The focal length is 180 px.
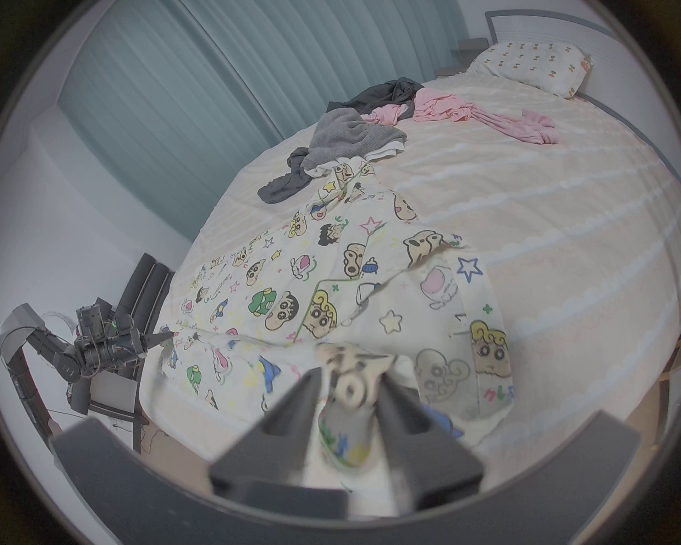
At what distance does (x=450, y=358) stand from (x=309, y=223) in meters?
0.269

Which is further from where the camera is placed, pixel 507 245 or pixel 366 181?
pixel 366 181

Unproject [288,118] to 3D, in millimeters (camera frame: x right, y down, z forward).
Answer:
(-376, -1131, 1075)

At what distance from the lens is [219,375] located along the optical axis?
0.631 feet

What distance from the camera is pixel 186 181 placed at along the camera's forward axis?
1328 millimetres

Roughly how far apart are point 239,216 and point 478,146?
0.632 m

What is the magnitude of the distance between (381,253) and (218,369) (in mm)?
252

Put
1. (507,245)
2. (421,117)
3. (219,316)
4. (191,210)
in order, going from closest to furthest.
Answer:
(507,245)
(219,316)
(421,117)
(191,210)

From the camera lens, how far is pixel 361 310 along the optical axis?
0.182m

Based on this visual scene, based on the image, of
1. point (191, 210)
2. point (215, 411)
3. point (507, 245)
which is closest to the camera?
point (507, 245)

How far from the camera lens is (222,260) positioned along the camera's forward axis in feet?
1.285

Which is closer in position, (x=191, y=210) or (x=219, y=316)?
(x=219, y=316)

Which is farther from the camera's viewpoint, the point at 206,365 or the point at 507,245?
the point at 206,365

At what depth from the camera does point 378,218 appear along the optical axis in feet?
0.723

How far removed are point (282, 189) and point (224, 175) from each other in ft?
4.935

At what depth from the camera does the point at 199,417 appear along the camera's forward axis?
190mm

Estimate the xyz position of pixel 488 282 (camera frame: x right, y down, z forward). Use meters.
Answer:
(0.132, 0.008, 0.136)

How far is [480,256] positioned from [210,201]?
84.81 inches

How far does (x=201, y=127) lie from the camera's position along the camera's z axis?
39.07 inches

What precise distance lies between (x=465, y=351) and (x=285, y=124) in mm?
1608

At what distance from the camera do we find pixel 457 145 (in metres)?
0.258

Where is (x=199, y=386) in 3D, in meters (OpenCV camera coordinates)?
(-0.204, 0.164, 0.200)

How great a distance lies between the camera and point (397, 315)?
0.163 metres
